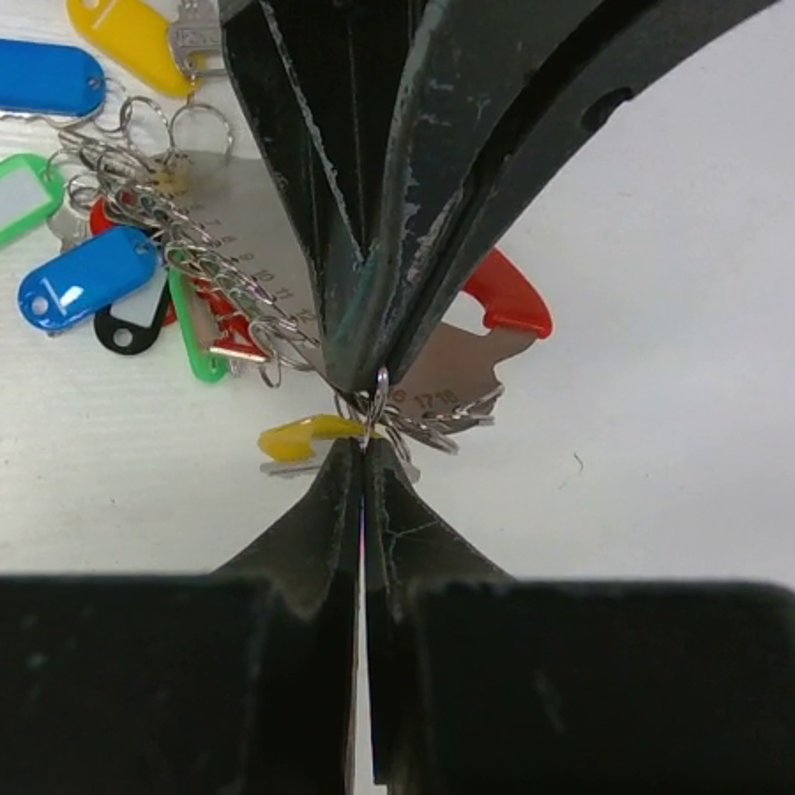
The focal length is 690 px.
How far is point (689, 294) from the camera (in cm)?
32.5
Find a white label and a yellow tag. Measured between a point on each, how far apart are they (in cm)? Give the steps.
White label: at (9, 198), depth ≈ 22.4 cm
Yellow tag: at (108, 13), depth ≈ 22.8 cm
Offset across the image ≈ 7.0 cm
Depth offset = 22.8 − 22.4 = 0.4 cm
Distance = √(offset across the image² + depth offset²) = √(7.0² + 0.4²) = 7.0 cm
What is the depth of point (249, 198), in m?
0.221
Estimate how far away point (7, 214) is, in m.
0.224
